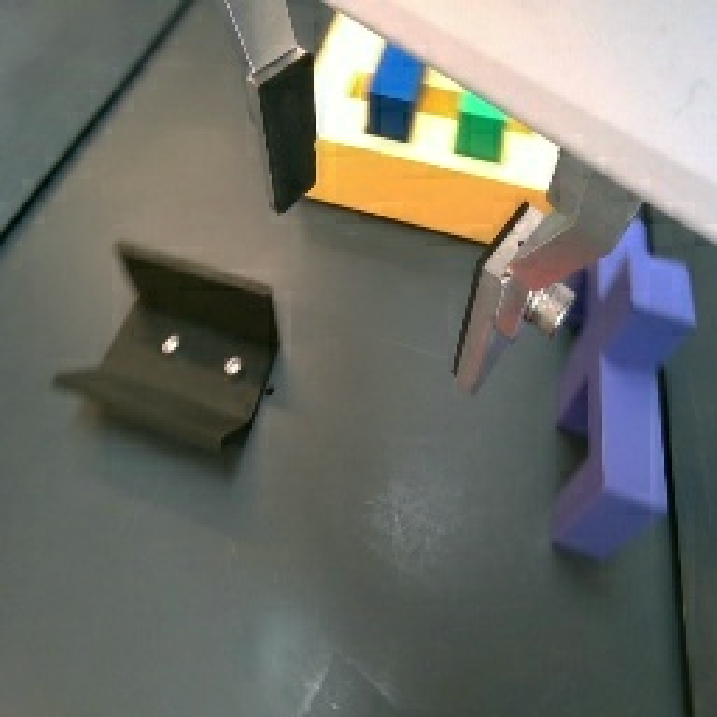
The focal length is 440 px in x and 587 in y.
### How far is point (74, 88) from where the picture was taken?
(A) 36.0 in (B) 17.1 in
(B)

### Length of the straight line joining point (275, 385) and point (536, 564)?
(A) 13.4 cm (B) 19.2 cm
(B)

